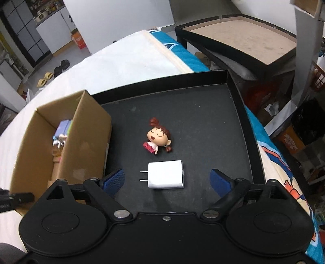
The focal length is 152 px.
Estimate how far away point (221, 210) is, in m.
0.06
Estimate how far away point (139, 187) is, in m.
0.21
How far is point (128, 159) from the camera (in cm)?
23.3
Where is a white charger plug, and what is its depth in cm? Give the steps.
Position in the image: (166, 177)
Endpoints: (160, 161), (162, 189)
Span in pixels = √((162 − 160)² + (189 − 161)²) = 28 px
True span ≈ 3.6 cm
Distance from the camera = focal length × true span / span in pixels = 152 × 3.6 / 28 = 19.5 cm
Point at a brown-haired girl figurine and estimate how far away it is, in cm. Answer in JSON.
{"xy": [157, 140], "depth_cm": 21.1}
